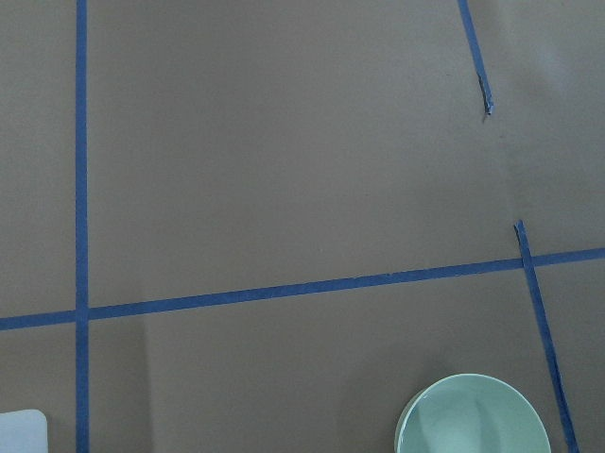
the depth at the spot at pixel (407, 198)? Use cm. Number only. 41.4
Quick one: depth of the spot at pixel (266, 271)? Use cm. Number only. 38.5
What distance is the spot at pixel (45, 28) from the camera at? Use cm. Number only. 42.3
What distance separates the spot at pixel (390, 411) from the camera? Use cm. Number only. 36.6
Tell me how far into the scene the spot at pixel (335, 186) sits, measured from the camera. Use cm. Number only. 41.0
